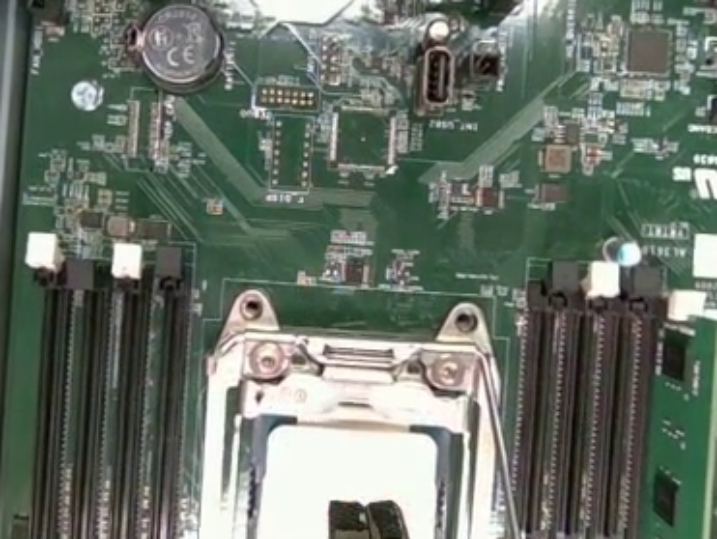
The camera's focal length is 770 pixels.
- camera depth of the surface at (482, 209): 7.9 inches
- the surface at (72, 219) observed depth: 7.7 inches
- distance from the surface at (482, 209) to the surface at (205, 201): 2.8 inches
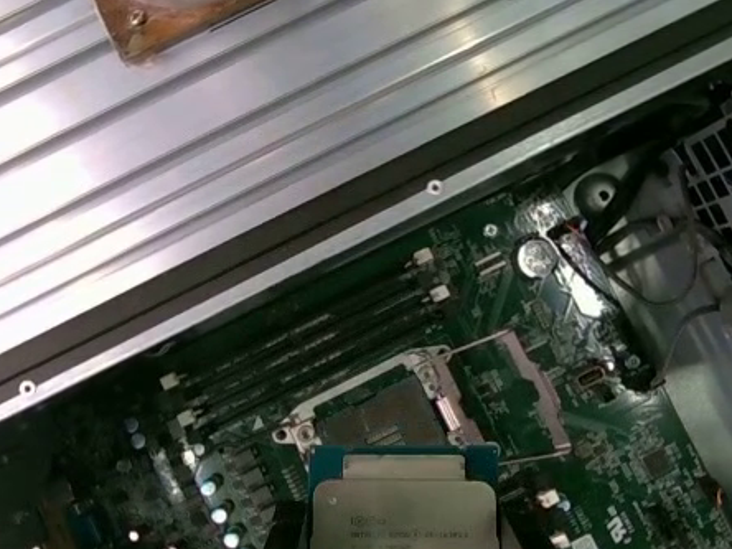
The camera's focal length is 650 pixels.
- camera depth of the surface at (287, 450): 13.4 inches
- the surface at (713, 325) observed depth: 14.0 inches
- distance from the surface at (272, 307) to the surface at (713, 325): 9.5 inches
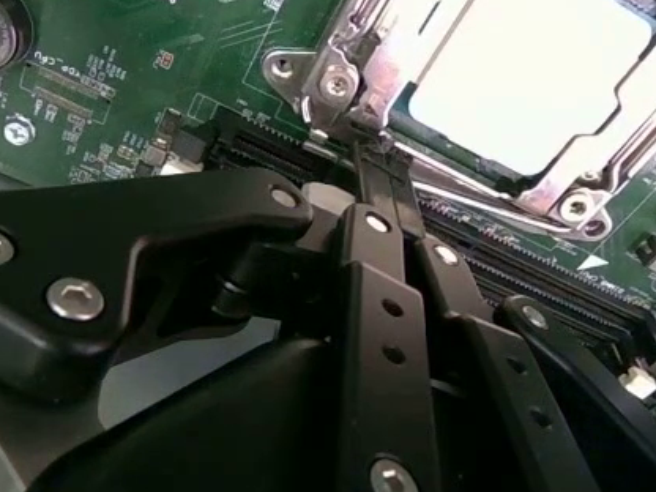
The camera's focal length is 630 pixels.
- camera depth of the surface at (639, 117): 5.7 inches
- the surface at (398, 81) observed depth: 5.5 inches
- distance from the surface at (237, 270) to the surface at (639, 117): 4.0 inches
